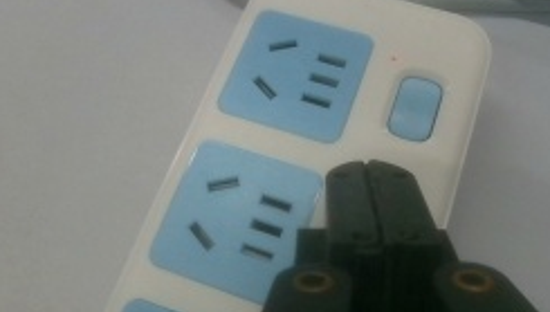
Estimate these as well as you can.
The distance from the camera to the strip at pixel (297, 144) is 12.3 cm.
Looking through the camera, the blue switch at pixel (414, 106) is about 12.3 cm away.
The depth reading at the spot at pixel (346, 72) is 12.8 cm.
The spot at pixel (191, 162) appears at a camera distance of 12.5 cm.
